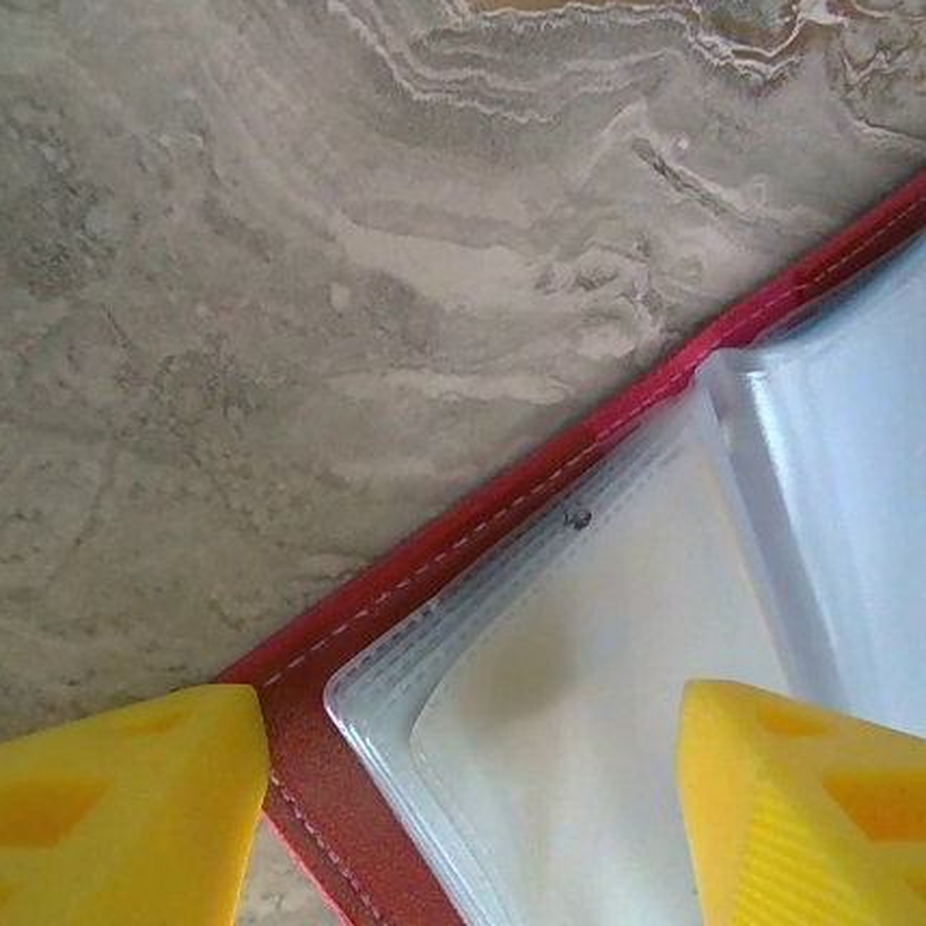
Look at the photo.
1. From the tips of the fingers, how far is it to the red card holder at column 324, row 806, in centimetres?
roughly 2.3 centimetres
